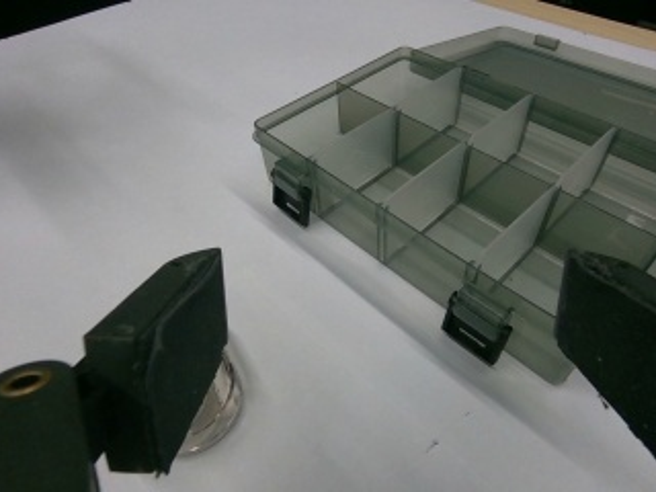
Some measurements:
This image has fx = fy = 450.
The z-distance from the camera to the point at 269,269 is 23 cm.
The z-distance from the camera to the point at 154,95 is 36 cm.
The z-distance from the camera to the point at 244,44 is 41 cm.
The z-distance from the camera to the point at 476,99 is 28 cm.
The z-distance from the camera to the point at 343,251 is 24 cm.
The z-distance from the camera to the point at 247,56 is 39 cm.
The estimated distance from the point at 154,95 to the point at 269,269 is 21 cm.
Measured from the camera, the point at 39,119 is 34 cm away.
